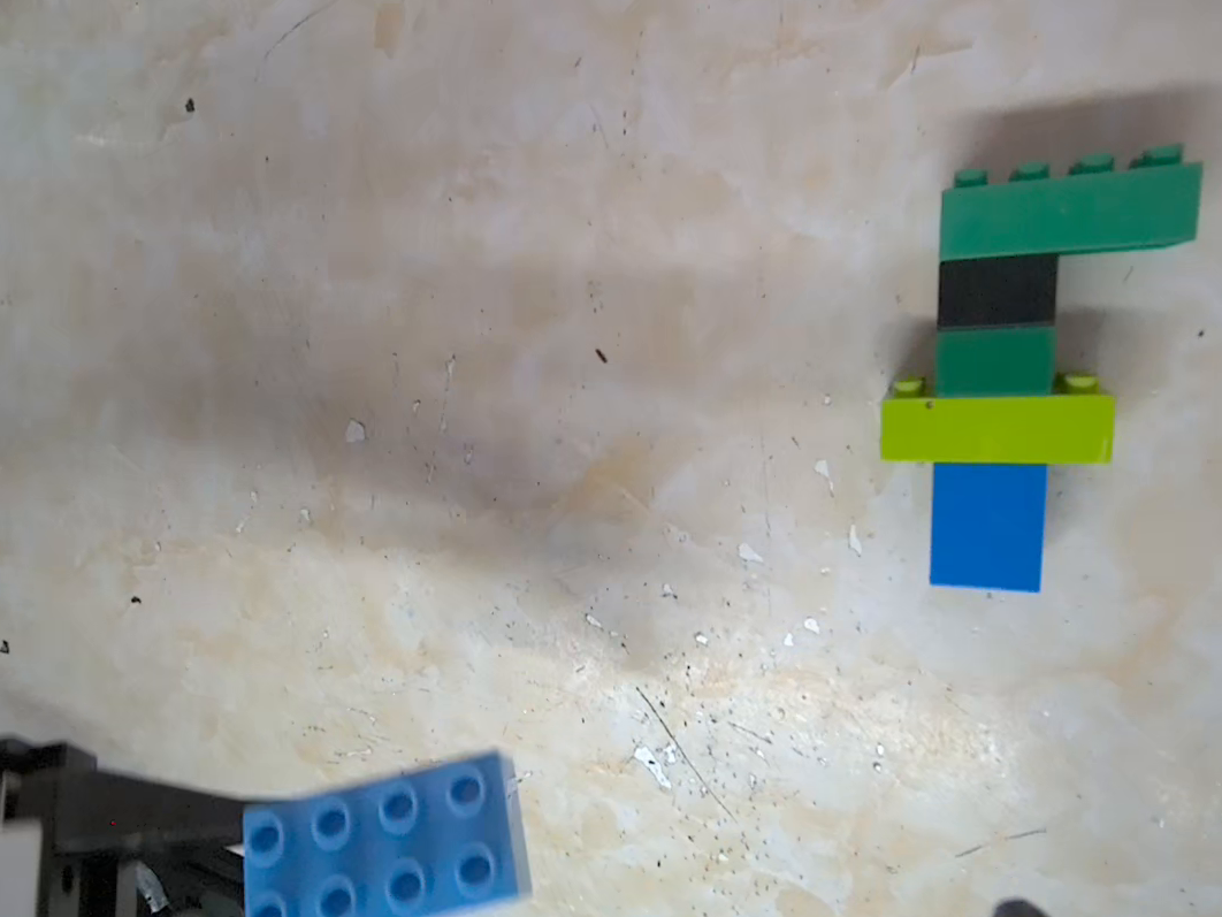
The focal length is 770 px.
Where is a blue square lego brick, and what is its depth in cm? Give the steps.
Pixel: (381, 856)
Opposite edges: (246, 889), (520, 828)
Size in pixels = sqrt((520 - 246)^2 + (889 - 828)^2) = 281 px
Physical size ≈ 6.7 cm
Depth = focal length * physical size / size in pixels = 770 * 6.7 / 281 = 18.4 cm
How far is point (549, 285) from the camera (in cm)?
32.3
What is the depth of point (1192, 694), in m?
0.258
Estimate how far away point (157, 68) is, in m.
0.385
